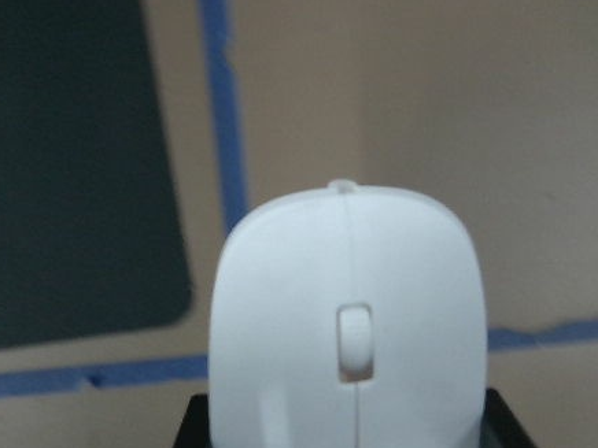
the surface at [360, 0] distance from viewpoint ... 21.6 centimeters
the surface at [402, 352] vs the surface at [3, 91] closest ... The surface at [402, 352]
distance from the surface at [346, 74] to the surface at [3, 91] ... 11.5 centimeters
